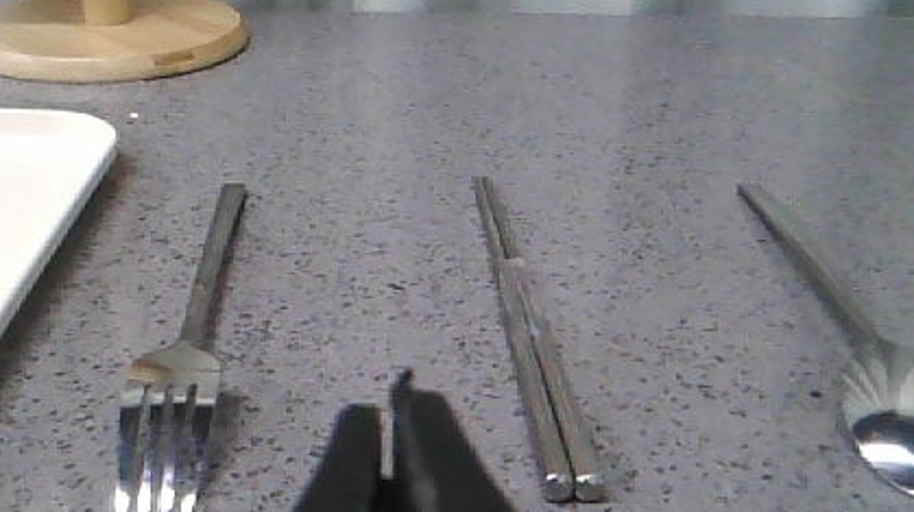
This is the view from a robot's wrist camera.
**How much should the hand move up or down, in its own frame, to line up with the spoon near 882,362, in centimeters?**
In the gripper's own frame, the vertical correction needed to align with the spoon near 882,362 is 8cm down.

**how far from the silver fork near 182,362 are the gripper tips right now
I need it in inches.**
I'd put it at 7in.

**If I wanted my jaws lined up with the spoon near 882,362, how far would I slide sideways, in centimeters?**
14cm to the right to line up with the spoon near 882,362.

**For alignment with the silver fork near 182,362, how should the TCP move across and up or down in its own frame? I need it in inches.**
Aligning the claw with the silver fork near 182,362 in the end effector's frame takes 2in to the left and 3in down.

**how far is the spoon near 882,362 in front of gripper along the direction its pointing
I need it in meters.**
0.17m from the fingertips.

